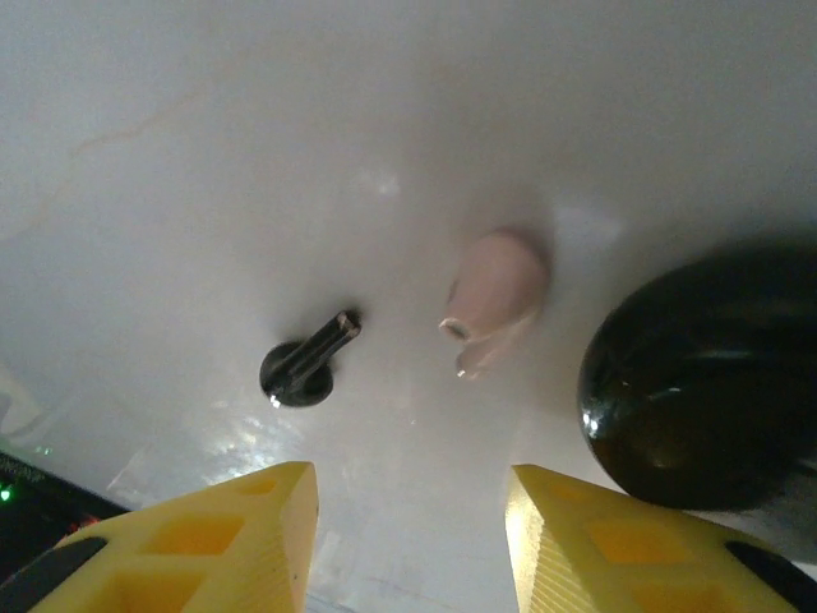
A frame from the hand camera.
If every pixel's y is replaced by the image height minus y, which side of the glossy black round puck does the loose earbud seen at 304,364 land on, right or left? Left.
Which side of the loose earbud seen at 304,364 would I tap, right or left as seen in the image, to move it closer to the glossy black round puck? Left.
If both were the same real size, which would look smaller in the photo: the loose earbud seen at 304,364 or the glossy black round puck? The loose earbud.
